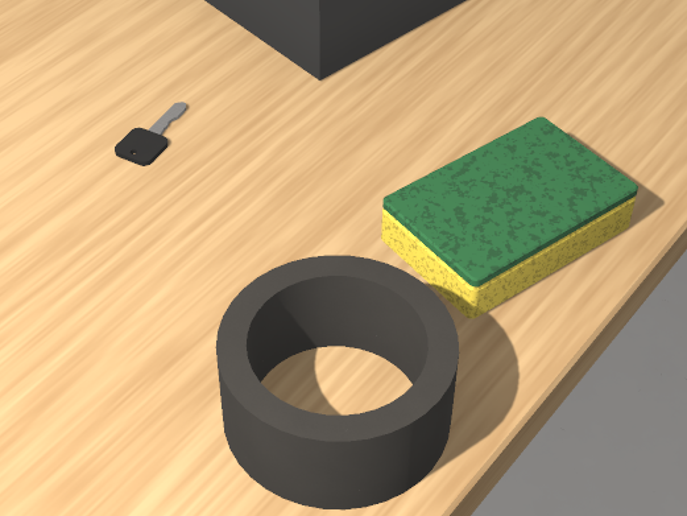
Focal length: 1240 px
closer to camera: the sponge near <507, 215> or the surface at <66, 3>? Reply in plain English. When the sponge near <507, 215> and the surface at <66, 3> are compared by distance to the camera, the closer is the sponge near <507, 215>.
closer to camera: the surface at <231, 437> or the key near <148, 140>? Reply in plain English. When the surface at <231, 437> and the key near <148, 140> are compared by distance to the camera, the closer is the surface at <231, 437>.
closer to camera: the surface at <500, 502> or the surface at <416, 458>? Reply in plain English. When the surface at <500, 502> and the surface at <416, 458> are compared by distance to the camera, the closer is the surface at <416, 458>.
closer to camera: the surface at <248, 415> or the surface at <323, 238>? Reply in plain English. When the surface at <248, 415> and the surface at <323, 238> are compared by distance to the camera, the closer is the surface at <248, 415>.
